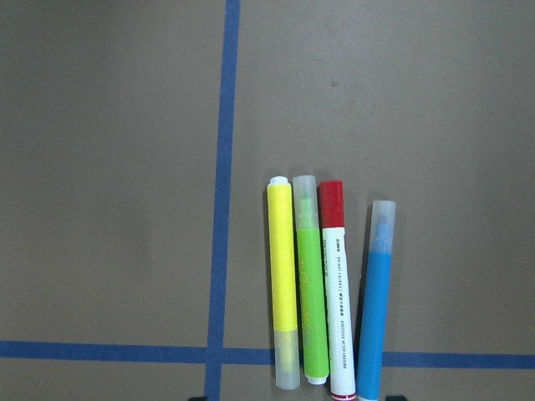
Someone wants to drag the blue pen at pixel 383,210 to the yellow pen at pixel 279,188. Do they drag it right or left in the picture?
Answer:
left
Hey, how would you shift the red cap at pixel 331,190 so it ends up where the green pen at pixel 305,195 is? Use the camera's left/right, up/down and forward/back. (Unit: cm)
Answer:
1.7 left, then 0.4 down, then 0.2 forward
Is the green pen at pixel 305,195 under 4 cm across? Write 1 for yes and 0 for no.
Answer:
1
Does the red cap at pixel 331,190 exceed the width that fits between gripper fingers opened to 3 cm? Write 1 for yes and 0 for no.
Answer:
0
